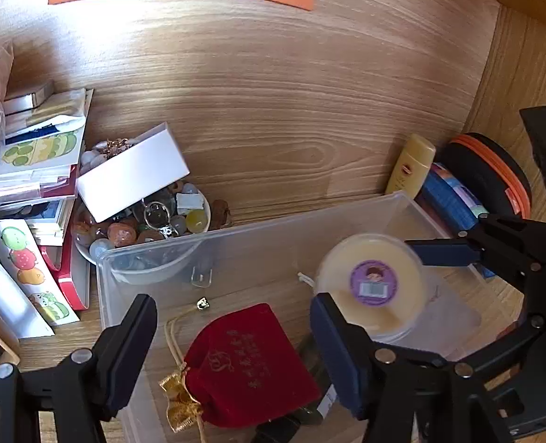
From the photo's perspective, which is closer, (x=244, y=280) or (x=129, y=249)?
(x=129, y=249)

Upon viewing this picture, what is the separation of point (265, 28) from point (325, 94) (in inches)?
3.56

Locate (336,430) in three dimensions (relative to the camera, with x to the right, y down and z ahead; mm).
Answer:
(50, 143, 159)

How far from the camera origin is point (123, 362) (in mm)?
71

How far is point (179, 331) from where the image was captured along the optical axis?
0.194 m

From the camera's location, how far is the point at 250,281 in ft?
0.754

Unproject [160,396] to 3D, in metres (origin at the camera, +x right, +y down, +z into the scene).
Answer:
(-0.071, 0.117, 0.154)

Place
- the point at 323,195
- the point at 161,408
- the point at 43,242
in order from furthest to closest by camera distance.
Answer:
the point at 323,195 → the point at 161,408 → the point at 43,242

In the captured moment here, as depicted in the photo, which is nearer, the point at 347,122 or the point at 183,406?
the point at 183,406

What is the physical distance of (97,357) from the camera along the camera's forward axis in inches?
2.65

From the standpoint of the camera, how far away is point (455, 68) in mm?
292

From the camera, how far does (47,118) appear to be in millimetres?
118

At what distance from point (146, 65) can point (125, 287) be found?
0.542 ft

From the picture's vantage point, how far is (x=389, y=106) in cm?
30.1

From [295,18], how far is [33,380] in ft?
0.910

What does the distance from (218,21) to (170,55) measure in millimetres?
46

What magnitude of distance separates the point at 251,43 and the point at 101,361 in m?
0.233

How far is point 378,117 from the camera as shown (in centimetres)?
30.7

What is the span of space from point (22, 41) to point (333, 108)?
0.940 feet

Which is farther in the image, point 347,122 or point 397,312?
point 347,122

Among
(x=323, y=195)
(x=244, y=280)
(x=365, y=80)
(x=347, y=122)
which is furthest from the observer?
(x=323, y=195)

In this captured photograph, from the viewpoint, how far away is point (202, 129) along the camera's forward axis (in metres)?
0.236

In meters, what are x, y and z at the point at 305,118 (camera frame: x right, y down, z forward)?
(0.034, -0.101, 0.272)
